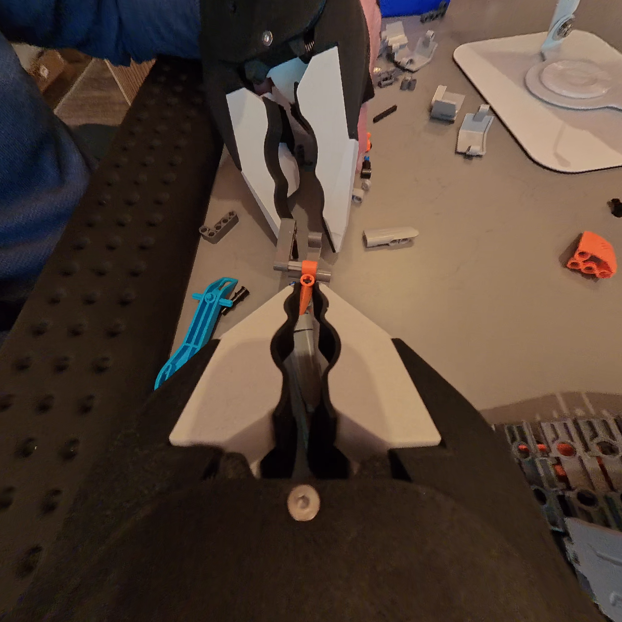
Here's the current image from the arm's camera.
Between the spot at pixel <534, 290> and the spot at pixel <479, 20>, the lens is nearest to the spot at pixel <534, 290>.
Between the spot at pixel <81, 35> and the spot at pixel <119, 272>, the lens is nearest to the spot at pixel <119, 272>.
Between the spot at pixel <569, 370> and the spot at pixel <614, 89>, the lens is nearest to the spot at pixel <569, 370>.
